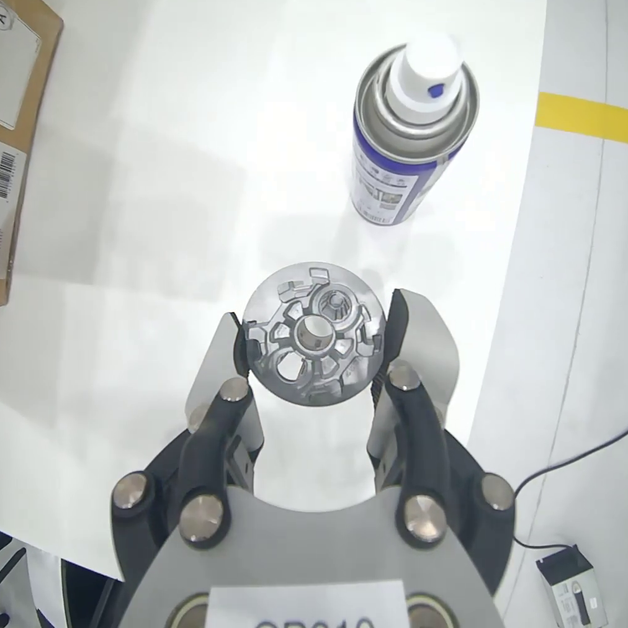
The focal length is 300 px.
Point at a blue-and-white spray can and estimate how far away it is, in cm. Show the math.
Pixel: (400, 159)
Edge pixels: (354, 128), (470, 132)
Size in pixels = √((470 - 354)² + (132 - 128)²) = 116 px
Actual size ≈ 3.9 cm
Depth = focal length × actual size / size in pixels = 300 × 3.9 / 116 = 10.1 cm
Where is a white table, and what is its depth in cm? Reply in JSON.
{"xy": [187, 126], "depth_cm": 20.5}
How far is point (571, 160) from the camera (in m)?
0.760
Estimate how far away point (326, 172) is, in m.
0.197
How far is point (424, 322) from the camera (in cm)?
10.2
